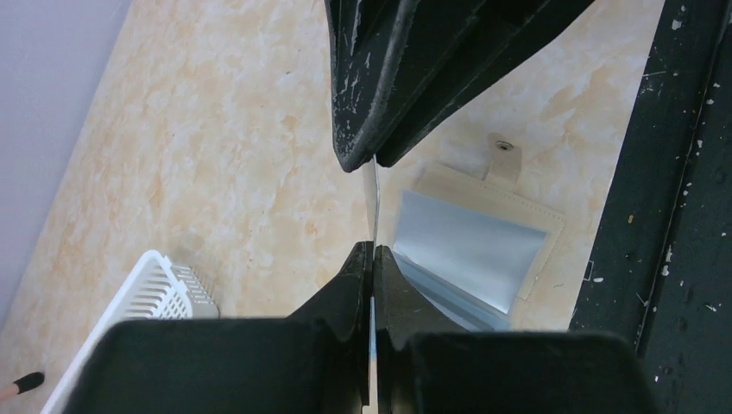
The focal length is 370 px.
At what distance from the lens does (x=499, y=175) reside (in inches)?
10.23

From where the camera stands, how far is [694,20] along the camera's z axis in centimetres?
22.9

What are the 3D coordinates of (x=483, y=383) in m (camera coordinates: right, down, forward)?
(0.009, 0.014, 0.030)

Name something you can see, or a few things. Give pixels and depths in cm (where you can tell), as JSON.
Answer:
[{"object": "card holder", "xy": [483, 246], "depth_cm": 23.3}, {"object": "black base rail", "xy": [673, 216], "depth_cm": 21.0}, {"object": "thin card", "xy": [376, 207]}]

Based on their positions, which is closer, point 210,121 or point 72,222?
point 210,121

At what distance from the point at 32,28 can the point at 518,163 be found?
65.8 centimetres

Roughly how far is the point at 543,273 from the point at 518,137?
9.4 cm

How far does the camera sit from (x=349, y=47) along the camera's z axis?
93 millimetres

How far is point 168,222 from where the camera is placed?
422mm

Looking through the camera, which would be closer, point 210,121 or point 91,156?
point 210,121

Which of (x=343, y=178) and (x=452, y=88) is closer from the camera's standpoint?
(x=452, y=88)

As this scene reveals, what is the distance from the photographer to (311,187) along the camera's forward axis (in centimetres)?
33.6

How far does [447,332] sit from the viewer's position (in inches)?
1.29

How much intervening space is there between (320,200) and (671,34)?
0.895 ft

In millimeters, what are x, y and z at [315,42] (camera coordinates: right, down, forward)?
(-57, -166, 374)

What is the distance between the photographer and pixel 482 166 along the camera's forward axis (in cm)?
26.7

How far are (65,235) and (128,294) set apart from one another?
0.841 ft

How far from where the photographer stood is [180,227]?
41.0cm
